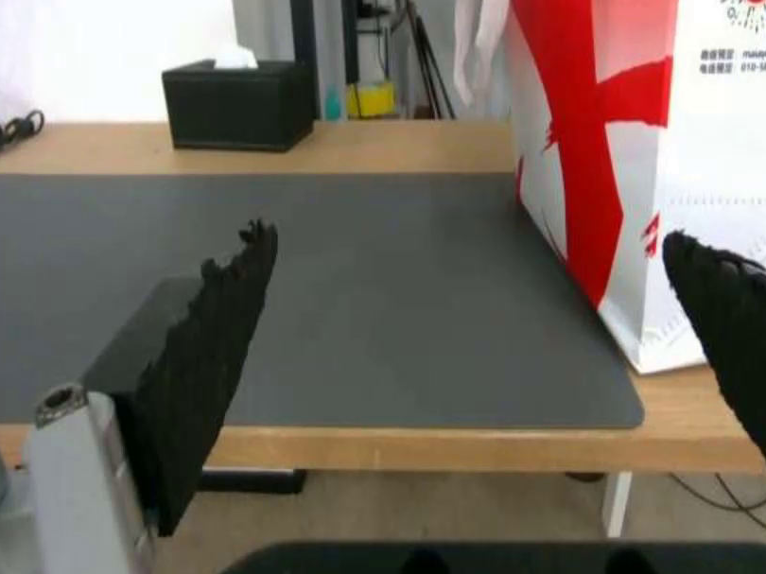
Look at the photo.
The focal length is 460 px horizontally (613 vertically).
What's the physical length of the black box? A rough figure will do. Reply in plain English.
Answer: close to 23 cm
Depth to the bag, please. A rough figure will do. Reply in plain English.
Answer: It's about 27 cm away.
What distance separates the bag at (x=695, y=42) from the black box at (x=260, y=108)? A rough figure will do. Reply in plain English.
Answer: Roughly 62 cm.
